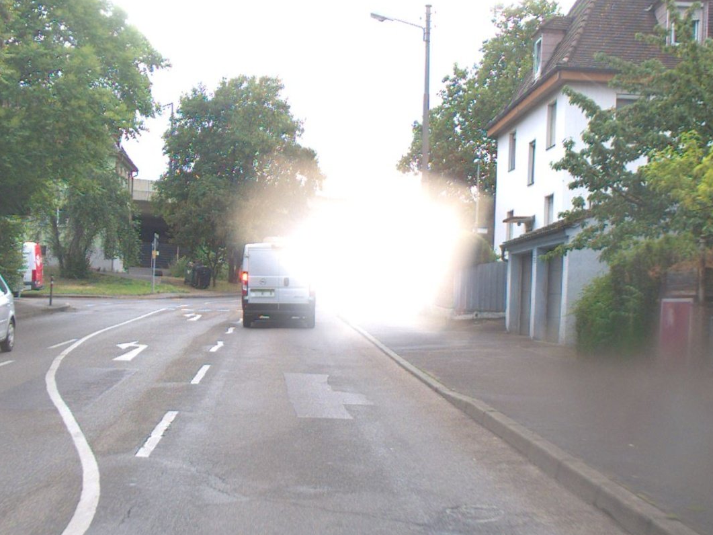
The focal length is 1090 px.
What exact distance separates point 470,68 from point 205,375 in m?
53.4

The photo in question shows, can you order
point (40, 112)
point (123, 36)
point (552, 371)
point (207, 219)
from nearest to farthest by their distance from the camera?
point (552, 371) < point (40, 112) < point (123, 36) < point (207, 219)

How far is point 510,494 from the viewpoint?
25.4ft

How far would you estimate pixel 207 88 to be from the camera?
7584 cm

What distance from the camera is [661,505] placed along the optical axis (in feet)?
22.0

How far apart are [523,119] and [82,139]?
697 inches

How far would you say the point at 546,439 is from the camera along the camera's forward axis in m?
9.38

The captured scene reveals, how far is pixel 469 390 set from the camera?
13.9 m

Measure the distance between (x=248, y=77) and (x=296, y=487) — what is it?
7049 centimetres

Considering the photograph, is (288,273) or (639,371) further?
(288,273)

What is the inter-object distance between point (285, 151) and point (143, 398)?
63.2 metres

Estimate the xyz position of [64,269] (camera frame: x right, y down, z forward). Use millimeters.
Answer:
(-17545, 77, 64160)

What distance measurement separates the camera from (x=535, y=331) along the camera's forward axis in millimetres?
26501

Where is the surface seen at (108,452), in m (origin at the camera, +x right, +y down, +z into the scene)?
(-2.08, 1.48, 8.97)

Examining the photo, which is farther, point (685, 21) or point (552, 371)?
point (685, 21)

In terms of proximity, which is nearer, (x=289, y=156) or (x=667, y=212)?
(x=667, y=212)

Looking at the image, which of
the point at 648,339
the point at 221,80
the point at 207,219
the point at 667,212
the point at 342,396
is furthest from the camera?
the point at 221,80

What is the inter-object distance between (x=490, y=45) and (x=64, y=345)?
47827 millimetres

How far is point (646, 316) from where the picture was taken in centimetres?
1588

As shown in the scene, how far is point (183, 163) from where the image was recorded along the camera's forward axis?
7456 centimetres

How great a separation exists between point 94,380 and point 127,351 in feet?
18.9

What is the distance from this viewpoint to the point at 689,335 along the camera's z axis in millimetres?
13989

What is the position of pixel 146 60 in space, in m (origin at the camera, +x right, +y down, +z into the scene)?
(-5.88, -5.53, 30.13)
